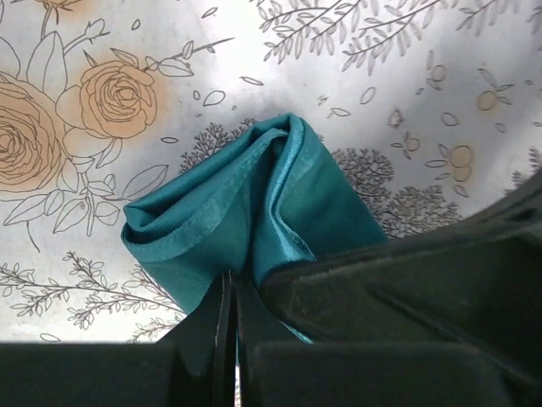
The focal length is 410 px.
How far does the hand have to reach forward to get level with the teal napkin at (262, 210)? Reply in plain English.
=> Approximately 0.016 meters.
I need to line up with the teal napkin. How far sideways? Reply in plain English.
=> 0.010 meters to the right or so.
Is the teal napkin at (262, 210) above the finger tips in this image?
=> Yes.
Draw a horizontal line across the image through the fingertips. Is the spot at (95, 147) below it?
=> No.
